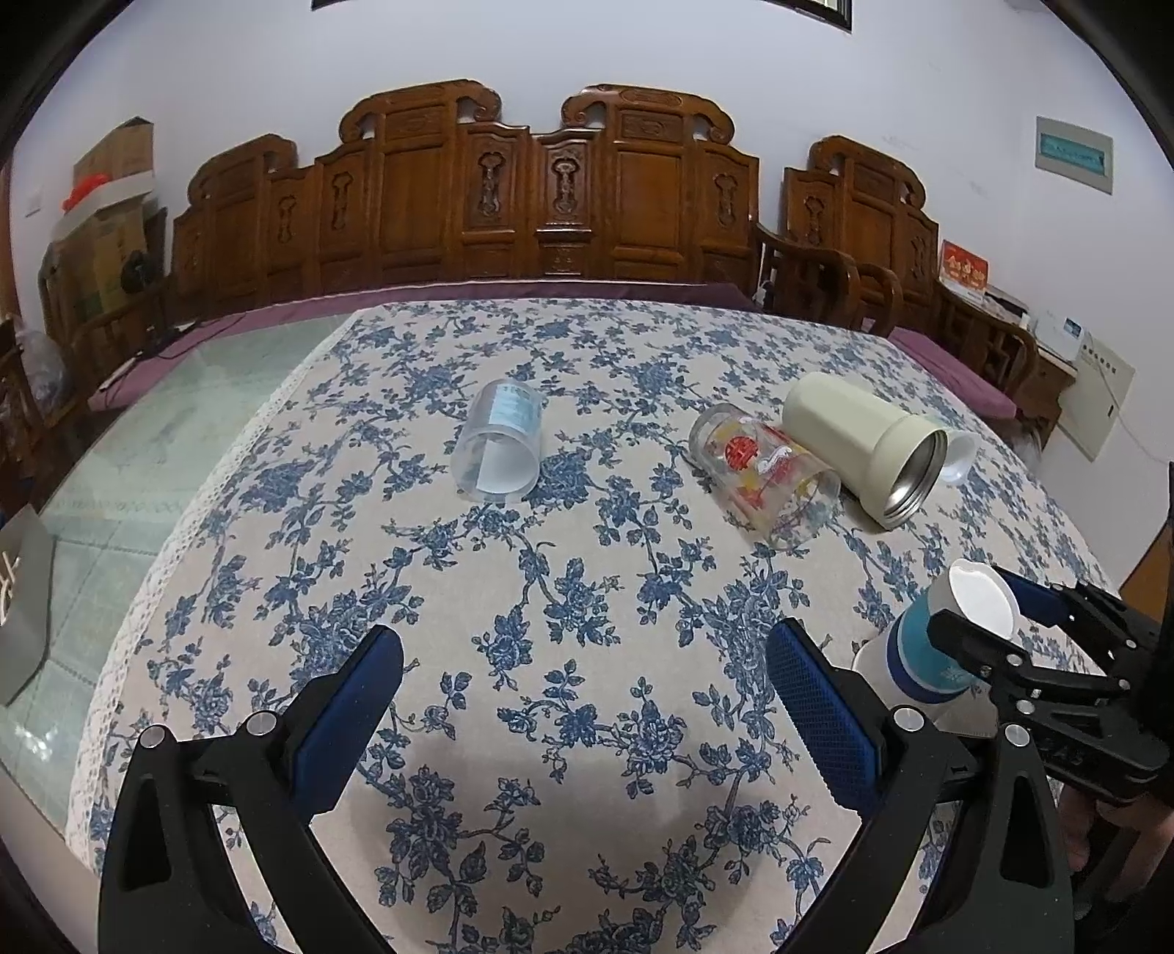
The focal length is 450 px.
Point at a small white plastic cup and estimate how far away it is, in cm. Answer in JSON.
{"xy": [499, 455], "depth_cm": 29.7}
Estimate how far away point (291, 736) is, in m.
0.061
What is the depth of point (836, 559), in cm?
27.9
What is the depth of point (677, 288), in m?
1.145
